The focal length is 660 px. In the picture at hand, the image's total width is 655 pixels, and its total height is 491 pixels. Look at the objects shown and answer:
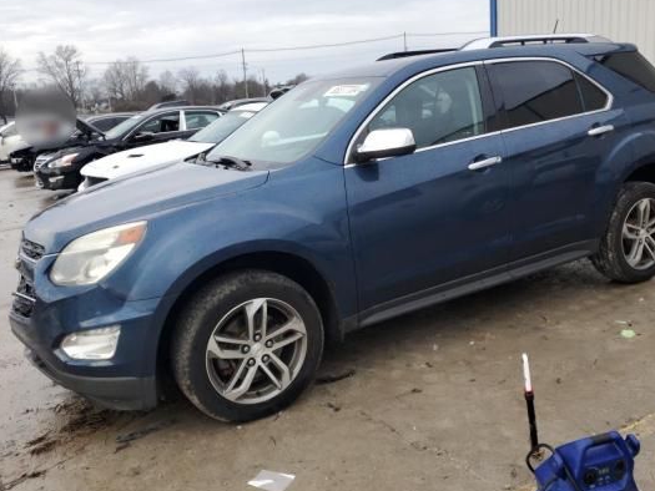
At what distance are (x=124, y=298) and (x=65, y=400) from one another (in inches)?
51.1

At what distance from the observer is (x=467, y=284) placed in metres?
4.08

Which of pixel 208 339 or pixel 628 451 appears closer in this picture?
pixel 628 451

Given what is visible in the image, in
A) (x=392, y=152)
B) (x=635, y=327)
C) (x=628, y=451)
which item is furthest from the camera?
(x=635, y=327)

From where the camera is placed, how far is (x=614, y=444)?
2.29 metres

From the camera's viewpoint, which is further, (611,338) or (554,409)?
(611,338)

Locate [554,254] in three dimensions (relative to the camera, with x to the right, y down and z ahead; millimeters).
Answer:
(1559, 64, 4442)

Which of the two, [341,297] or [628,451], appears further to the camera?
[341,297]

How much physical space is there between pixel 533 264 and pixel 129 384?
8.72ft

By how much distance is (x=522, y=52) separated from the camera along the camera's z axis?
4.37m

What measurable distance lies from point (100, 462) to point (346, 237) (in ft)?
5.44

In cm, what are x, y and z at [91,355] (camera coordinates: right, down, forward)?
(-111, 52, 314)

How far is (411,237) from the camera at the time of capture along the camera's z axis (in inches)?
148

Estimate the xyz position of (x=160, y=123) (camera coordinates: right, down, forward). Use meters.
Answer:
(-3.08, -2.25, 12.24)

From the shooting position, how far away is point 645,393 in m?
3.38

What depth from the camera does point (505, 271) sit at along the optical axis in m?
4.23

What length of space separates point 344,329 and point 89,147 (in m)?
10.1

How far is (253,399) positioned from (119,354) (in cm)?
73

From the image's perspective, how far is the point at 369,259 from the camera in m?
3.64

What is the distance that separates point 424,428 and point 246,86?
204 feet

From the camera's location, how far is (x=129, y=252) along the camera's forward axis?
314cm

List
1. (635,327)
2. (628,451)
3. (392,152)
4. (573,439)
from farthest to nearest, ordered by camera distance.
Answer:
(635,327) → (392,152) → (573,439) → (628,451)

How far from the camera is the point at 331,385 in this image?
150 inches
